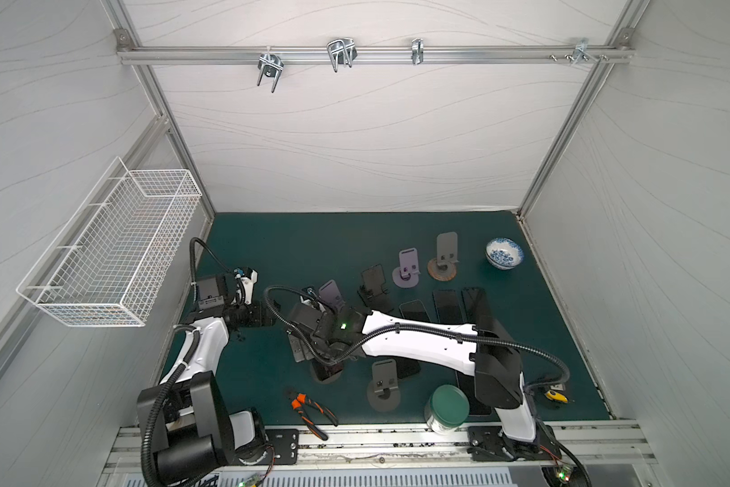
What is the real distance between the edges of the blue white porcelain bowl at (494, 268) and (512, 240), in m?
0.12
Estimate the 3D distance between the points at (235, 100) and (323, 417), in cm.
88.1
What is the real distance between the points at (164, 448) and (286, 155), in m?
0.86
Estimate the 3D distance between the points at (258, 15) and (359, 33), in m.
0.24
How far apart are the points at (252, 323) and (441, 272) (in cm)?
60.5
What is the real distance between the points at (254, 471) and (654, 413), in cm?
90.6
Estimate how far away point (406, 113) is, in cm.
97.8
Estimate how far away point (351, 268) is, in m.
0.91
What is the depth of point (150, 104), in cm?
91.3
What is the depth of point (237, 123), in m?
1.00
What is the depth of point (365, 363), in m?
0.55
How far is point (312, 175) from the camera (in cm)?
114.0
